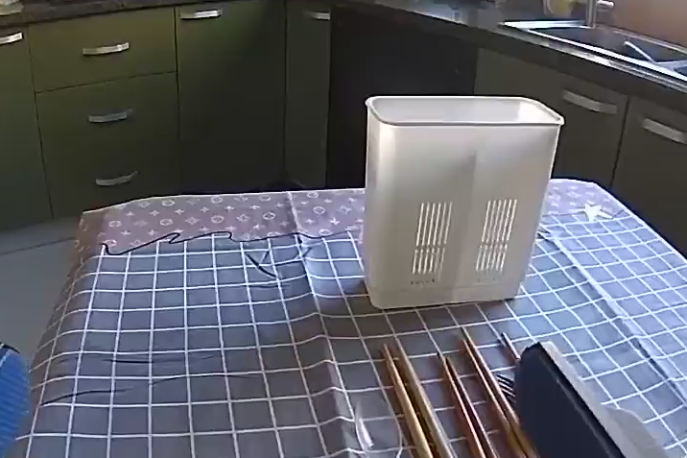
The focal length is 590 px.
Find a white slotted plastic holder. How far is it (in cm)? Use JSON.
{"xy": [458, 174], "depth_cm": 40.2}
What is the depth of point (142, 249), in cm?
54.4
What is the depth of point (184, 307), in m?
0.46
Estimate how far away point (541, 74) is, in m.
1.09
